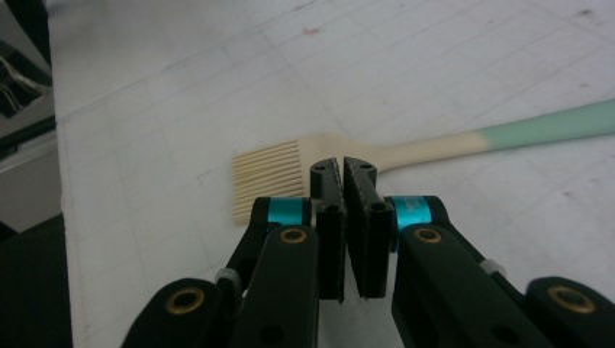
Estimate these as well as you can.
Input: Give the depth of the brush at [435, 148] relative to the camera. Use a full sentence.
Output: The brush at [435, 148] is at a depth of 12.6 centimetres.
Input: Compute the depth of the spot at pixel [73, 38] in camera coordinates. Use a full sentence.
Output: The distance between the lens and the spot at pixel [73, 38] is 21.8 centimetres.
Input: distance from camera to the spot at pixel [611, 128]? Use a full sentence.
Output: From the viewpoint of this photo, the spot at pixel [611, 128] is 11.8 centimetres away.
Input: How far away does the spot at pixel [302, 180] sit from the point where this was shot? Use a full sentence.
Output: The camera is separated from the spot at pixel [302, 180] by 11.2 centimetres.
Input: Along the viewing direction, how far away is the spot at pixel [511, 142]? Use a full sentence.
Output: The depth of the spot at pixel [511, 142] is 12.0 centimetres.
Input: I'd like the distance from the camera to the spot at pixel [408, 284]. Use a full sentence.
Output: Looking through the camera, the spot at pixel [408, 284] is about 6.5 centimetres away.
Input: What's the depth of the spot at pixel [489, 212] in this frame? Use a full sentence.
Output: The spot at pixel [489, 212] lies at roughly 10.9 centimetres from the camera.
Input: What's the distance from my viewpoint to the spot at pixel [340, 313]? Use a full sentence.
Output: From where the picture was taken, the spot at pixel [340, 313] is about 10.0 centimetres away.
